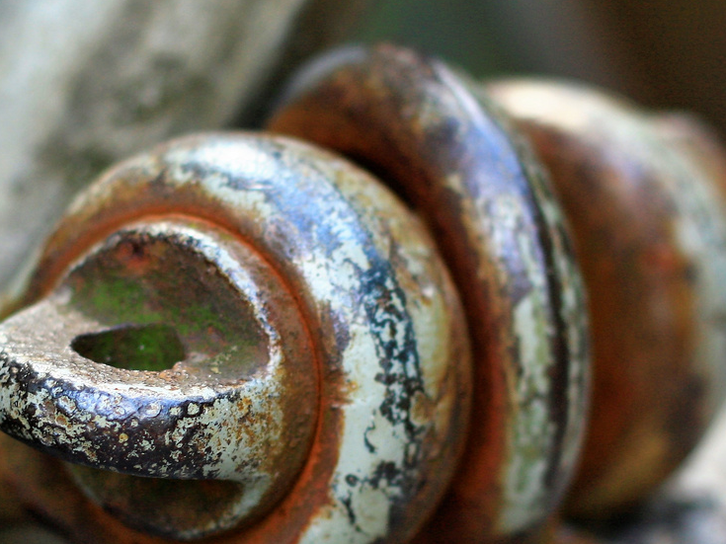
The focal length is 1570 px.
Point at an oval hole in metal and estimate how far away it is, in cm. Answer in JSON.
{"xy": [133, 347], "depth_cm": 15.6}
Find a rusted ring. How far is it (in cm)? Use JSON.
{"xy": [484, 266], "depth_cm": 16.0}
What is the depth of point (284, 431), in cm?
15.0
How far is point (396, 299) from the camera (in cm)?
15.2
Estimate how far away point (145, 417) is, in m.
0.142
